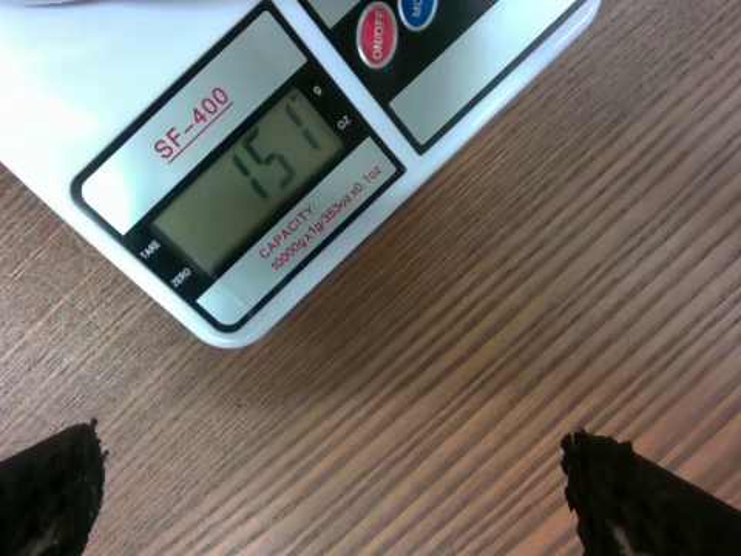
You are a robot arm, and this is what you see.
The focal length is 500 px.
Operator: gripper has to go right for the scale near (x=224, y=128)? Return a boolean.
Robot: false
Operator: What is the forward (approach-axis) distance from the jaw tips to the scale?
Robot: 58 millimeters
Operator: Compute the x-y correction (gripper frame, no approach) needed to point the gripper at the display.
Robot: left by 22 millimeters, up by 40 millimeters
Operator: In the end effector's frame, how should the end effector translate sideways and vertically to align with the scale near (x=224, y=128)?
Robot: left by 30 millimeters, up by 51 millimeters
